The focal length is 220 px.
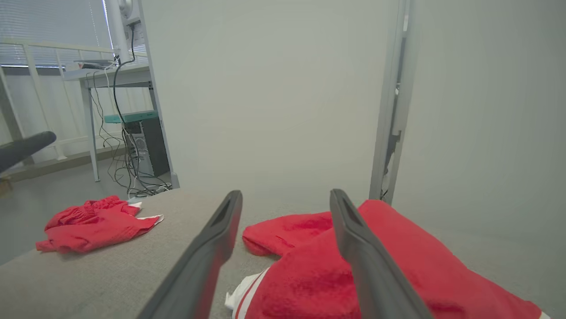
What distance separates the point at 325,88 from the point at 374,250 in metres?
0.649

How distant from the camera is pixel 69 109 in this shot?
5.791 feet

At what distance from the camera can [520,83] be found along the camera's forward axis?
0.466 m

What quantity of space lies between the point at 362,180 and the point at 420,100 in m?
0.273

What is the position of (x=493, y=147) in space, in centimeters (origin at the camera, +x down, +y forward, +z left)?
(-2.6, 52.0, -51.8)

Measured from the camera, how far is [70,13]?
1682 mm

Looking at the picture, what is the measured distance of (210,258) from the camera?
71 millimetres

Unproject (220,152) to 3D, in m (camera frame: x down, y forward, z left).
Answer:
(-0.022, 0.911, 0.257)

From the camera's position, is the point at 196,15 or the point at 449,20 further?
the point at 196,15

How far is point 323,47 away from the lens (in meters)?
0.636

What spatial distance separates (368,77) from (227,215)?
0.636m

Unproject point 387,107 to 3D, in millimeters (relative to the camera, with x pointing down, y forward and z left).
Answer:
(-141, 610, -295)

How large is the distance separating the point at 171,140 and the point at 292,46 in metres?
0.691

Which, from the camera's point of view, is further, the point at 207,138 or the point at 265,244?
the point at 207,138

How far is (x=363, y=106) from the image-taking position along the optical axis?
635 mm

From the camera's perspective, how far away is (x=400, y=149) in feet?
2.051

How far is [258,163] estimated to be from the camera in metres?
0.842

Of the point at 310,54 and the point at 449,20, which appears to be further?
the point at 310,54

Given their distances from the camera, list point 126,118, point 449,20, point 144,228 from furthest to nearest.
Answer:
point 126,118 → point 449,20 → point 144,228

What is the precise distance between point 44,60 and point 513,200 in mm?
2772

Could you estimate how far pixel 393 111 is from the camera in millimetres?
616

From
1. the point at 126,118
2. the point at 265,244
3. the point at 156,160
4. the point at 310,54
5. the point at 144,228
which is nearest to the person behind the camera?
the point at 265,244

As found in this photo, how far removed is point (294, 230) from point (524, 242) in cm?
64.0
